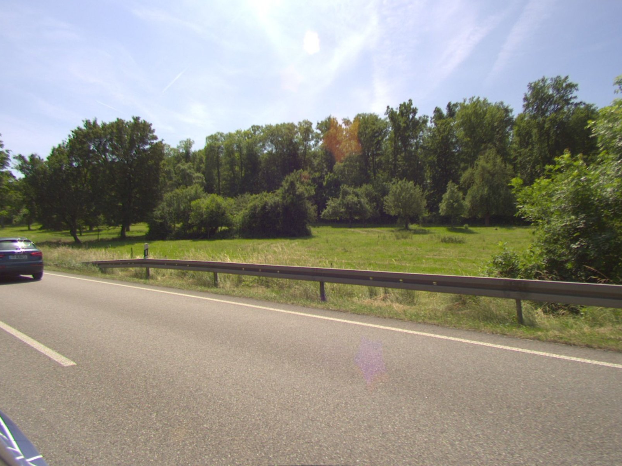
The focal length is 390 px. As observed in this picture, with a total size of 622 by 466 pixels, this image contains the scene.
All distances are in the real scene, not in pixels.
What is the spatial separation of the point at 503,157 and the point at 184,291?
8276 centimetres

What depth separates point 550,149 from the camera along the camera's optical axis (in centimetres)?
7642

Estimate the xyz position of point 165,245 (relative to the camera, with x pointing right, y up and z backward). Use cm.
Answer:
(-1748, -149, -4661)

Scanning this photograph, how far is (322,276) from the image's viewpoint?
8.48 metres

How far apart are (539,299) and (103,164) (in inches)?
2340

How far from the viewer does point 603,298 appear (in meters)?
5.27

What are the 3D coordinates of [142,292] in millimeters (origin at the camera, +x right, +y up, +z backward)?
(-4599, -1575, -10605)

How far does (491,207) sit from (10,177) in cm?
7171

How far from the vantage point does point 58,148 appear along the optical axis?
57758 millimetres

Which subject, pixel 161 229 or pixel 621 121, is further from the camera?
pixel 161 229

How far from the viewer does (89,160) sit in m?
54.2

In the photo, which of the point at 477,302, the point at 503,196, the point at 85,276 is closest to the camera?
the point at 477,302

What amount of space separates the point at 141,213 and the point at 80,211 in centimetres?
851

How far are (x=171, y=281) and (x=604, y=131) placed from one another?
13.5m

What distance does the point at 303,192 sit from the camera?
51.5 m

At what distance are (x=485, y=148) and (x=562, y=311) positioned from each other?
78673 mm

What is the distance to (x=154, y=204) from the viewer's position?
5789cm

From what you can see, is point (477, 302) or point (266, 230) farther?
point (266, 230)

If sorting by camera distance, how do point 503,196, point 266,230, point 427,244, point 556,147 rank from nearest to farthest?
point 427,244 < point 266,230 < point 503,196 < point 556,147

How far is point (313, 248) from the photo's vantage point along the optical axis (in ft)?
119

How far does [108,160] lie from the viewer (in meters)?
60.0

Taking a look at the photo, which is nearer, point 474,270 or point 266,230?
point 474,270

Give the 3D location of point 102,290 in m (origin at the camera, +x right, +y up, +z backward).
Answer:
(-6.06, -1.63, -11.26)
